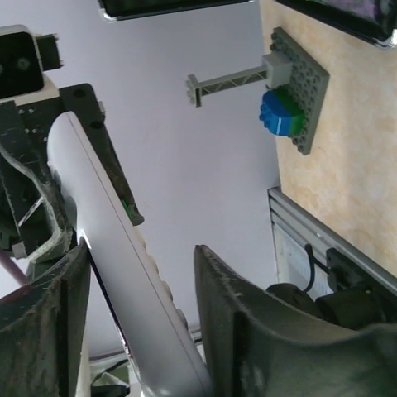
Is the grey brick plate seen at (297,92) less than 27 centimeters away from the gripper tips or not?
Nope.
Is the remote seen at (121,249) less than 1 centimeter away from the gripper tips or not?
Nope.
